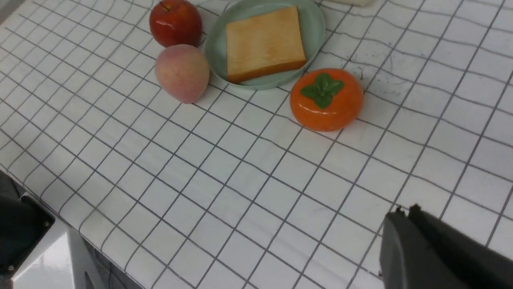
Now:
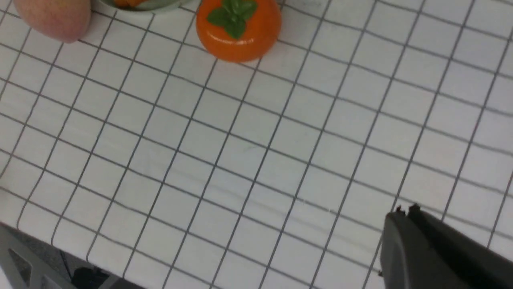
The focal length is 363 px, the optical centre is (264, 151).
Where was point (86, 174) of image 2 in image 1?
[171, 210]
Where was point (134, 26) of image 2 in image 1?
[238, 97]
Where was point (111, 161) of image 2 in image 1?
[195, 203]
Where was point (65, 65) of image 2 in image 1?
[177, 121]
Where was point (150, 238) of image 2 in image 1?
[212, 281]
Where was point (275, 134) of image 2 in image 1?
[346, 200]
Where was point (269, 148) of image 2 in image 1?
[338, 213]
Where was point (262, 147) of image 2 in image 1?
[332, 210]
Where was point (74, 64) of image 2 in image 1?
[184, 120]
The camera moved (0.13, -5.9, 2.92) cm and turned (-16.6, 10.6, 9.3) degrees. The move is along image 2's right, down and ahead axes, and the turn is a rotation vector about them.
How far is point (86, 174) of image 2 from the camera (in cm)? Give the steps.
Same point in image 1: (171, 210)
Lens distortion: small
Corrected for the turn = (171, 210) rotated by (16.6, -10.6, -9.3) degrees = (99, 125)
Disparity in y = 125 - 174 = -49 px
Pixels from centre = 125 - 151 = -26 px
Depth = (focal length × move down - pixels from centre × move ahead) / disparity = (363 × (-5.9) - (-26) × 2.92) / (-49) = (-2141.7 - (-75.92)) / (-49) = -2065.78 / (-49) = 42.2 cm
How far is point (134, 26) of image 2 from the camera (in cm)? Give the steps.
Same point in image 1: (238, 97)
Lens distortion: small
Corrected for the turn = (238, 97) rotated by (16.6, -10.6, -9.3) degrees = (144, -11)
Disparity in y = -11 - 26 = -37 px
Pixels from centre = -11 - 151 = -162 px
Depth = (focal length × move down - pixels from centre × move ahead) / disparity = (363 × (-5.9) - (-162) × 2.92) / (-37) = (-2141.7 - (-473.04)) / (-37) = -1668.66 / (-37) = 45.1 cm
